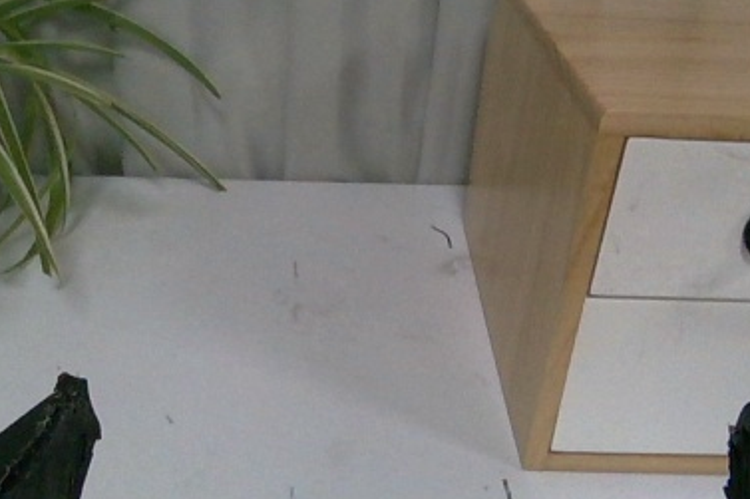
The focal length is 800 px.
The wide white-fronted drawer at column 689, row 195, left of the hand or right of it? right
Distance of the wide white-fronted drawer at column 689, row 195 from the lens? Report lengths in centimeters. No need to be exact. 33 cm
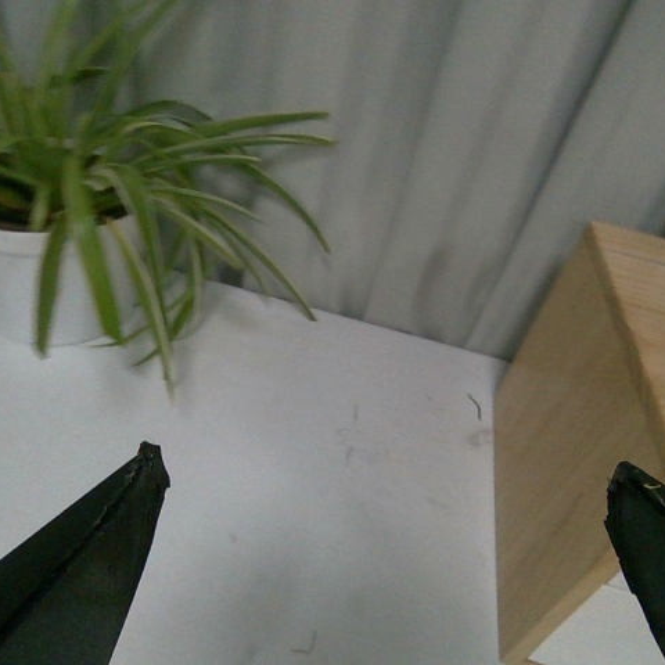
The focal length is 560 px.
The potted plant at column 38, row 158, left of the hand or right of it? left
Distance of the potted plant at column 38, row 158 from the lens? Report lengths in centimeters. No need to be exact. 44 cm
